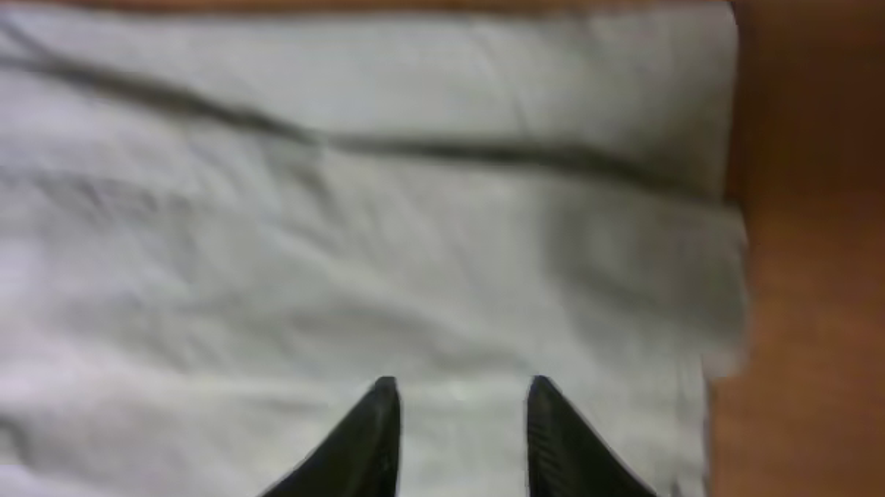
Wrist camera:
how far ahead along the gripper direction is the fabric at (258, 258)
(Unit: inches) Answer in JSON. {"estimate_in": 4.7}
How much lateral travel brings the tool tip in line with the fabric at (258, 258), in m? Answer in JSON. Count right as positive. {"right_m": -0.094}
